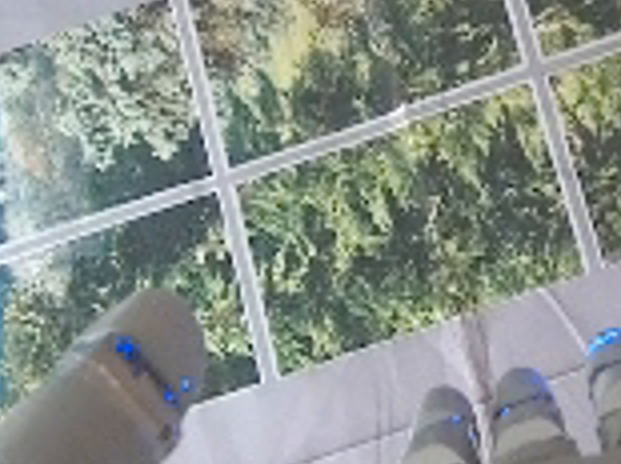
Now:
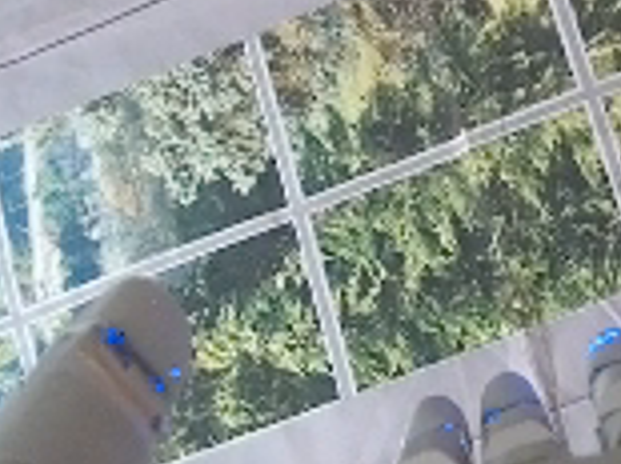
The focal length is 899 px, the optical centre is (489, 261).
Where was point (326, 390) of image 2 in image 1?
[246, 372]
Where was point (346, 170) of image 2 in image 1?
[276, 139]
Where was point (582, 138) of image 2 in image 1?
[526, 117]
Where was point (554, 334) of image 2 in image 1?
[491, 321]
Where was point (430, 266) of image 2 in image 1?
[362, 245]
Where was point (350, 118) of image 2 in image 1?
[282, 84]
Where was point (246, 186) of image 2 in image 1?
[167, 152]
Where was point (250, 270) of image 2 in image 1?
[169, 242]
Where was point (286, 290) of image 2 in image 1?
[207, 265]
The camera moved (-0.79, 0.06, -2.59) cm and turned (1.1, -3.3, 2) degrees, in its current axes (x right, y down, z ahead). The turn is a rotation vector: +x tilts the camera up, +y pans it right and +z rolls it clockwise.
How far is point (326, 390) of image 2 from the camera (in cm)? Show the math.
In image 1: (246, 372)
Lens distortion: small, but non-square pixels can throw off triangulation
Estimated depth ≈ 55.4 cm
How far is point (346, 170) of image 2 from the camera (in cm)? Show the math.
In image 1: (276, 139)
Lens distortion: small, but non-square pixels can throw off triangulation
Estimated depth ≈ 57.3 cm
